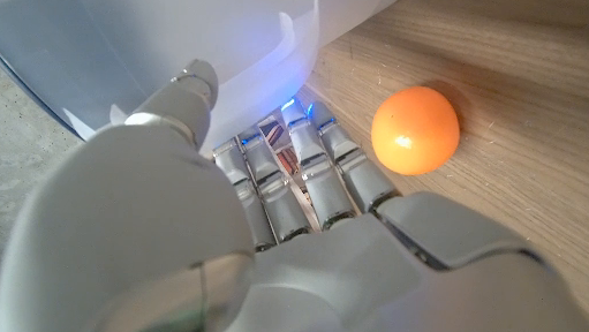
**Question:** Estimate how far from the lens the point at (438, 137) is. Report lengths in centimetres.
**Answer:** 21.7cm

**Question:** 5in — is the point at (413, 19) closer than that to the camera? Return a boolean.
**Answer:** False

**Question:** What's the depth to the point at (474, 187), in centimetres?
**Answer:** 25.8cm

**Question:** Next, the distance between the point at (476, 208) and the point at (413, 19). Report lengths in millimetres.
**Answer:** 184mm

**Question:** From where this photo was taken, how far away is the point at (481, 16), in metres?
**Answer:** 0.185m

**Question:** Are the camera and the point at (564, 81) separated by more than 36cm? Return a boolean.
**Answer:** False

